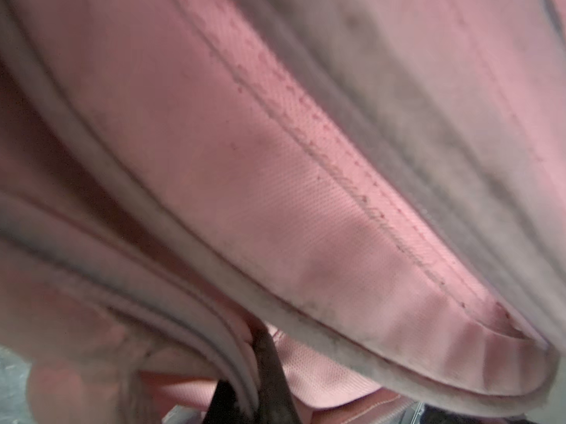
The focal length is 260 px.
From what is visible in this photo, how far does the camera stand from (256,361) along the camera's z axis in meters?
0.081

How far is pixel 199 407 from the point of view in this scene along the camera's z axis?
0.283 ft

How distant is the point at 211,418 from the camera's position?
0.210 feet

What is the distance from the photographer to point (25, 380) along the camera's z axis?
0.078 meters
